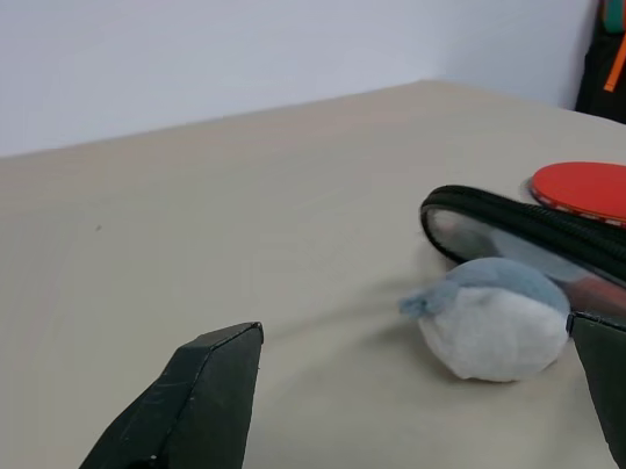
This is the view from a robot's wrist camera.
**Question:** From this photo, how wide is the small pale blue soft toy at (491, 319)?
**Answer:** approx. 68 millimetres

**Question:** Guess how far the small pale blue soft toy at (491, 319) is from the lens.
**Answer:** approx. 220 millimetres

